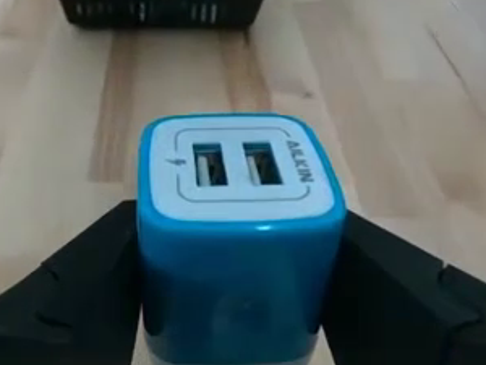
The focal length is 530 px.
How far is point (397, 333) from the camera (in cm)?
7.0
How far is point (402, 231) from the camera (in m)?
0.234
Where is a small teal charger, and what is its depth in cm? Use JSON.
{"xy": [238, 193], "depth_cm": 8.1}
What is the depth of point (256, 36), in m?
0.358
